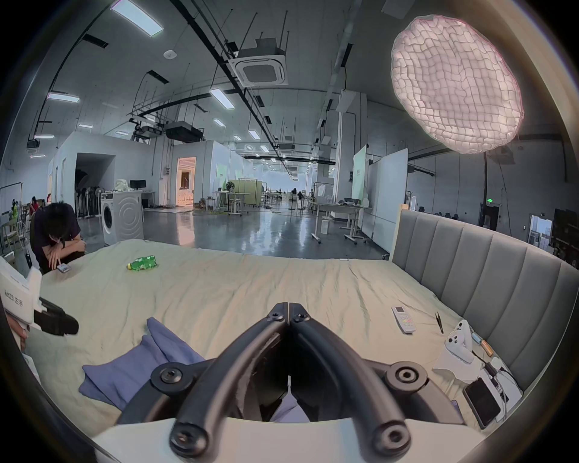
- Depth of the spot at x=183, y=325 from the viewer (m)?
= 0.38
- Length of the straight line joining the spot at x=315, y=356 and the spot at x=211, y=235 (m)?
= 3.48
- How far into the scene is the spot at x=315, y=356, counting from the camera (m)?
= 0.06
